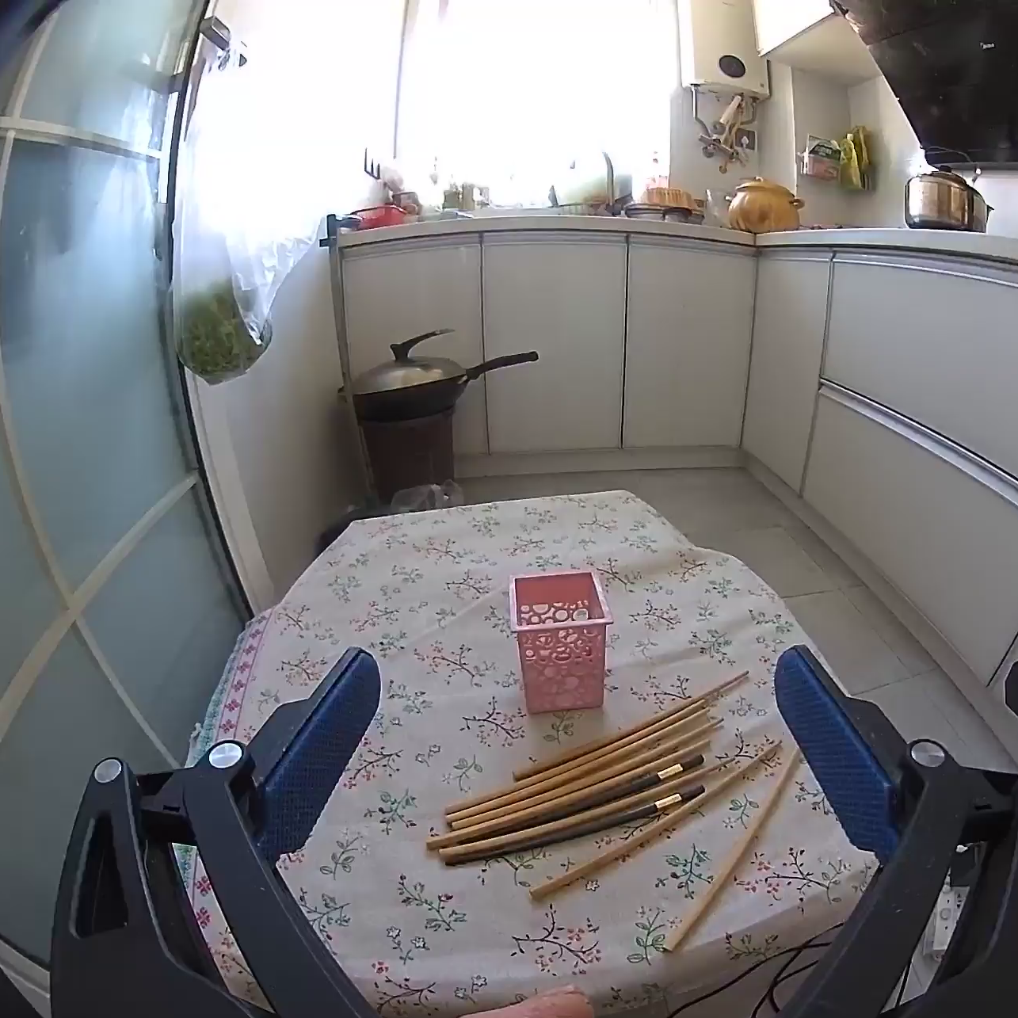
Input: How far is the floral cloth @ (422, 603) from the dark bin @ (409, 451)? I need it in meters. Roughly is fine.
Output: 0.68 m
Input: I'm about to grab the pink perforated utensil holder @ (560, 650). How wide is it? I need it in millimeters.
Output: 69 mm
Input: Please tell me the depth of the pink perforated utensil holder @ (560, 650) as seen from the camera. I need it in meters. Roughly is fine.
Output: 0.37 m
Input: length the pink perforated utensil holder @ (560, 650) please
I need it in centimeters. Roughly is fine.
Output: 12 cm
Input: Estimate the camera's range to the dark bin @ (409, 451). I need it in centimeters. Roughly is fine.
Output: 111 cm
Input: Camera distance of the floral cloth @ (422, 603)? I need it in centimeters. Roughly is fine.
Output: 53 cm
